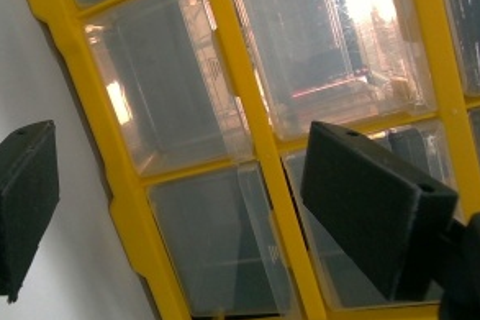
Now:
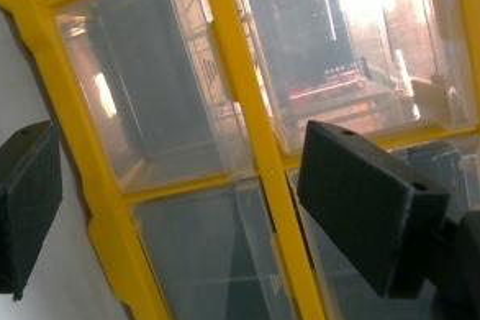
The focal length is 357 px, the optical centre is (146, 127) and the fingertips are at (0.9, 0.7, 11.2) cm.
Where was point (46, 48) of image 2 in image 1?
[76, 53]
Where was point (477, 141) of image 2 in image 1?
[436, 125]
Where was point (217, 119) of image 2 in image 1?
[223, 116]
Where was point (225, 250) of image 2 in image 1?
[229, 226]
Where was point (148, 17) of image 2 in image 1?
[160, 26]
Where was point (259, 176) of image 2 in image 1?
[257, 160]
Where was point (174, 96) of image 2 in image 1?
[184, 94]
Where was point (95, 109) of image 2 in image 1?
[117, 105]
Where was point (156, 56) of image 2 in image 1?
[169, 60]
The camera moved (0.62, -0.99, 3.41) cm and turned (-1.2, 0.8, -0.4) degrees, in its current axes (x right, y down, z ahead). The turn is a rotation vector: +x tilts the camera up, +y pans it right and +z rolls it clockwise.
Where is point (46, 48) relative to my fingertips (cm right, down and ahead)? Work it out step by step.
Match in image 1: (76, 53)
Lens distortion: small
Without the rotation = (76, 53) rotated by (1.2, -0.8, 0.4) degrees = (71, 44)
Parallax in x = 71 − 46 = 25 px
Pixels from centre = 71 − 146 = -75 px
Depth = (focal length × move right − pixels from centre × move ahead) ÷ parallax = (357 × 0.62 − (-75) × 3.41) ÷ 25 = (221.34 − (-255.75)) ÷ 25 = 477.09 ÷ 25 = 19.1 cm
Right of the camera = (x − centre x) × depth ÷ focal length = (46 − 146) × 19.1 ÷ 357 = -5.4 cm
Down from the camera = (y − centre y) × depth ÷ focal length = (48 − 127) × 19.1 ÷ 357 = -4.2 cm
From the fingertips = (right, down, depth) − fingertips = (-5.4, -4.2, 19.1) − (0.9, 0.7, 11.2) = (-6.3, -4.9, 7.9) cm
Between the fingers? no
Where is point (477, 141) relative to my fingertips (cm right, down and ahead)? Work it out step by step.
Match in image 1: (436, 125)
Lens distortion: small
Without the rotation = (436, 125) rotated by (1.2, -0.8, 0.4) degrees = (428, 120)
Parallax in x = 428 − 477 = -49 px
Pixels from centre = 428 − 146 = 282 px
Depth = (focal length × move right − pixels from centre × move ahead) ÷ parallax = (357 × 0.62 − 282 × 3.41) ÷ (-49) = (221.34 − 961.62) ÷ (-49) = -740.28 ÷ (-49) = 15.1 cm
Right of the camera = (x − centre x) × depth ÷ focal length = (477 − 146) × 15.1 ÷ 357 = 14.0 cm
Down from the camera = (y − centre y) × depth ÷ focal length = (141 − 127) × 15.1 ÷ 357 = 0.6 cm
From the fingertips = (right, down, depth) − fingertips = (14.0, 0.6, 15.1) − (0.9, 0.7, 11.2) = (13.1, -0.1, 3.9) cm
Between the fingers? no
